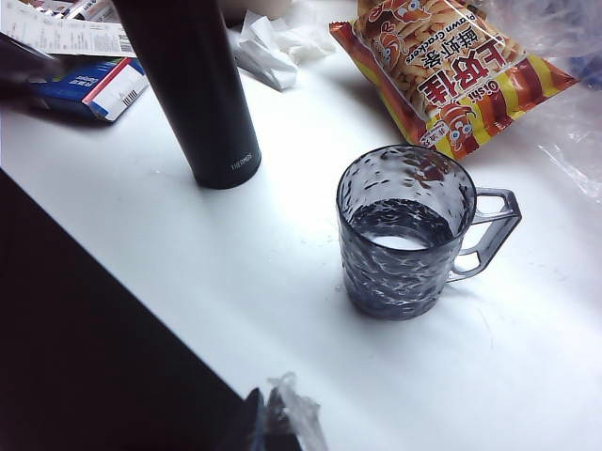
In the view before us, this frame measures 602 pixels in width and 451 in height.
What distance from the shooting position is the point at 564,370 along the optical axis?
0.881 feet

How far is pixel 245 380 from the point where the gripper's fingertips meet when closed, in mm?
203

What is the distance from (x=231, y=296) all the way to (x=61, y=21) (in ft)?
1.334

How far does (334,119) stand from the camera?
0.417 m

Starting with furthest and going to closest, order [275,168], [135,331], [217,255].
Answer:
[275,168]
[217,255]
[135,331]

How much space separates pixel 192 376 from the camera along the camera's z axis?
29.0 centimetres

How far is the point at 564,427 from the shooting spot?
25.1 centimetres

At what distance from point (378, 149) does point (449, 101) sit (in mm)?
124

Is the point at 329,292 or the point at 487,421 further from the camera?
the point at 329,292

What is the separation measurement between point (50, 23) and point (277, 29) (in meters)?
0.257

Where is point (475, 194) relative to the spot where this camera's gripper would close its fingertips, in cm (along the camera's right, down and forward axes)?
(10.1, -5.4, 13.8)

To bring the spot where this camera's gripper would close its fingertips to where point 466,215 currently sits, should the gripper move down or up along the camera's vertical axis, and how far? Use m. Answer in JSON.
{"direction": "up", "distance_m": 0.042}

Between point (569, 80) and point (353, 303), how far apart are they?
256 millimetres

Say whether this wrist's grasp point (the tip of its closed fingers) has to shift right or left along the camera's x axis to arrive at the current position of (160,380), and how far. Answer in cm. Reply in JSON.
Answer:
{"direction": "left", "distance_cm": 9.0}

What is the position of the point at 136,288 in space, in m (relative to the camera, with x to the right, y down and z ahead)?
(-0.131, 0.050, 0.332)

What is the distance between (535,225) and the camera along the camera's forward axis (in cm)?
32.9

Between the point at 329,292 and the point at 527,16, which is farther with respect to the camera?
the point at 527,16

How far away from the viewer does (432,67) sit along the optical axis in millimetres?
349

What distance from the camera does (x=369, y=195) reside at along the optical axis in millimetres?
289

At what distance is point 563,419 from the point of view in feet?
0.831

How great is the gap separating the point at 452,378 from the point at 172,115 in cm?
26.8

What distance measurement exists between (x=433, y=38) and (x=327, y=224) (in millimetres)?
174

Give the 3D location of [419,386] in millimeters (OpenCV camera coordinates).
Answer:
(71, 103, 272)

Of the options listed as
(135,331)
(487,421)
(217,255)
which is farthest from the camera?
(217,255)

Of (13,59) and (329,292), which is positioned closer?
(329,292)

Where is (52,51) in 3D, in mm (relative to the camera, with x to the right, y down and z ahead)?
(-260, -177, 438)

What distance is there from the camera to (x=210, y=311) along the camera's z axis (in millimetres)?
315
